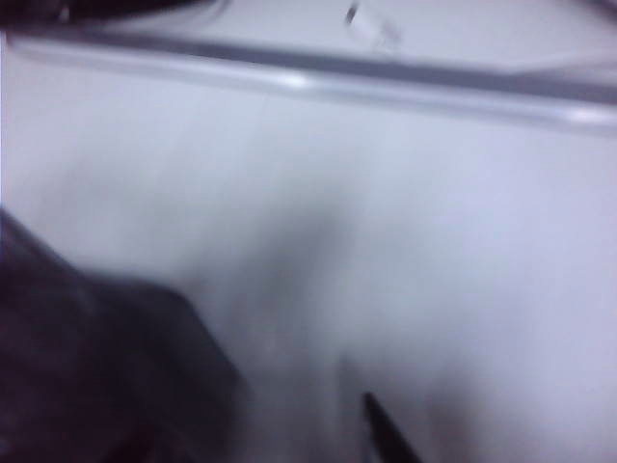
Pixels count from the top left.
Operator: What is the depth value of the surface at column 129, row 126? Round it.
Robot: roughly 8 inches
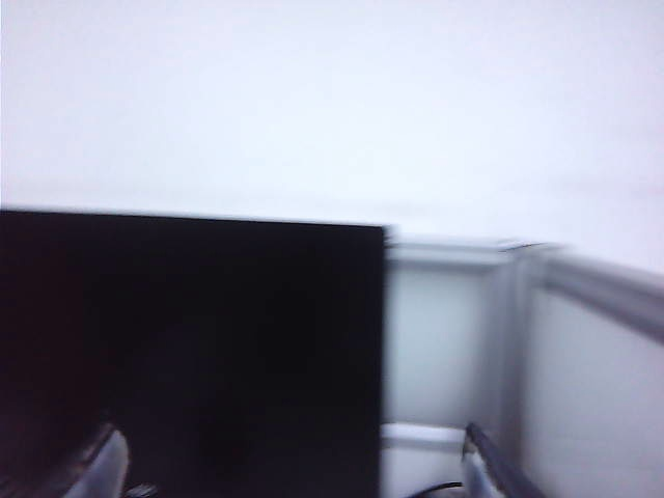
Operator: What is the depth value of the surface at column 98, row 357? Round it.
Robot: roughly 21 inches
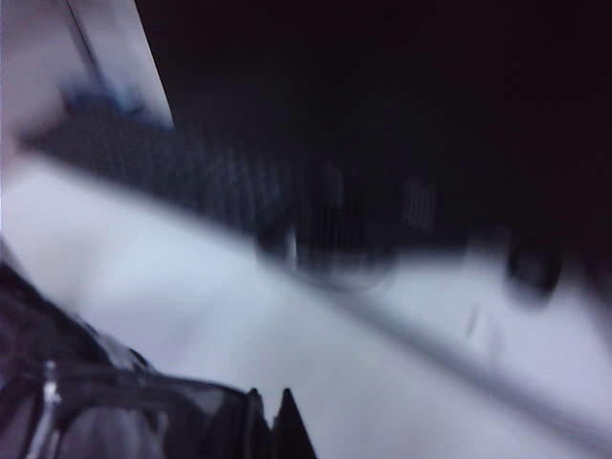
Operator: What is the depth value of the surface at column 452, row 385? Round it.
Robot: roughly 12 inches
